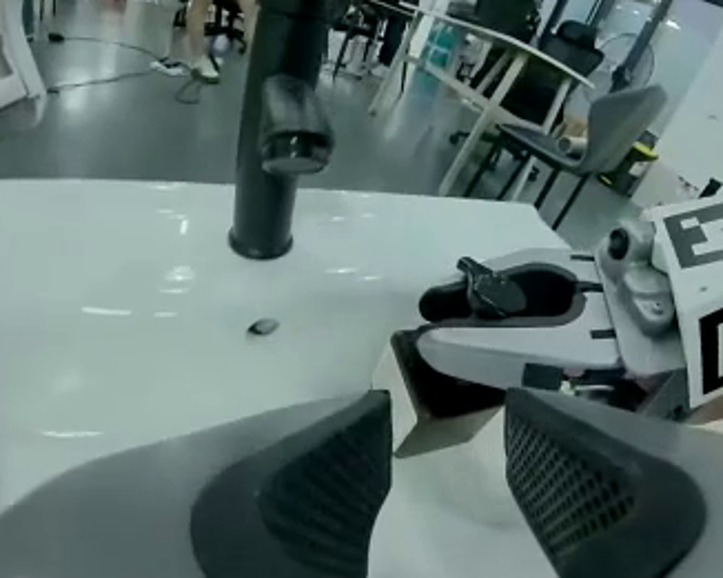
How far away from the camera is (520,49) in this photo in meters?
0.99

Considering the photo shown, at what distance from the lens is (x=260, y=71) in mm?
158

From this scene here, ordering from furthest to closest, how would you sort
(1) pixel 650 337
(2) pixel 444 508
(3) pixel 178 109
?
1. (3) pixel 178 109
2. (2) pixel 444 508
3. (1) pixel 650 337

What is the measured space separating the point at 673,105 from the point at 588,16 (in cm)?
180.6

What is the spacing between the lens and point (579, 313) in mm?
147

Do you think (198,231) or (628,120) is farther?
(628,120)

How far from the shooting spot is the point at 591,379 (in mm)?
136

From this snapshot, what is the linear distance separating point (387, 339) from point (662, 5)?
197.65 inches

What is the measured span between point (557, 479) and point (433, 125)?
106.21 inches

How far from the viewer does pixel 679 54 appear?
6.793ft

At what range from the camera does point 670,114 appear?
7.817ft

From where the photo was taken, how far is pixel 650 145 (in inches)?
103.35

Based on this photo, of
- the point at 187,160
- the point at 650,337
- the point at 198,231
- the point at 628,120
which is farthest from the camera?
the point at 187,160

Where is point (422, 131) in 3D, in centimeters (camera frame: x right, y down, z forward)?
(40.1, -111.0, 217.1)

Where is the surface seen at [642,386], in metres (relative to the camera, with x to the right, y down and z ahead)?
(0.128, 0.053, 0.124)

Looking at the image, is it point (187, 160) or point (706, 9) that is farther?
point (706, 9)

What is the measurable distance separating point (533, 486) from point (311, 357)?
16.4cm

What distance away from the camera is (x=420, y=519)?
195 millimetres

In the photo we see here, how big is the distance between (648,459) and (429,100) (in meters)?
3.41

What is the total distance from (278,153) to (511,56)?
63.94 inches

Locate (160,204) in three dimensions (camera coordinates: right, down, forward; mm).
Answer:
(-155, -58, 244)

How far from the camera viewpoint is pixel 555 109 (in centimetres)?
128.4

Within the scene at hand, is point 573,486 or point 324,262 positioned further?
point 324,262
